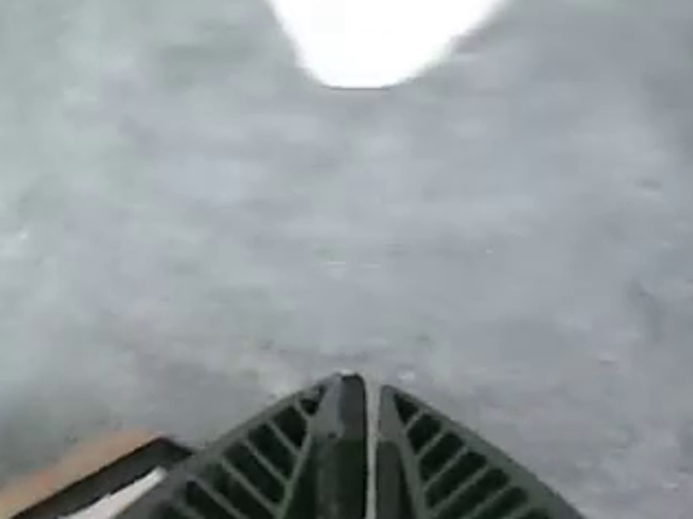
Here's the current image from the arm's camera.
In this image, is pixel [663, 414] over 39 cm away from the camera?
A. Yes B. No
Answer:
B.
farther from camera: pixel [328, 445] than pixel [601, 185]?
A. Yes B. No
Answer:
B.
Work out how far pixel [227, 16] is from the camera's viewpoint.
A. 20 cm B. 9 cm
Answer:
A.
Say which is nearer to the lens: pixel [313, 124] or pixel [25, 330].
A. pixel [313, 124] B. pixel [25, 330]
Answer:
A.
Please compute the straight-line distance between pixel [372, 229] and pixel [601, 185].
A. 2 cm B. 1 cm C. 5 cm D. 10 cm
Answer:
C.
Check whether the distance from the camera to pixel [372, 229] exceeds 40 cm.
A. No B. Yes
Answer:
A.
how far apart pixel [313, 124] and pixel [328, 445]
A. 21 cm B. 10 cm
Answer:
B.
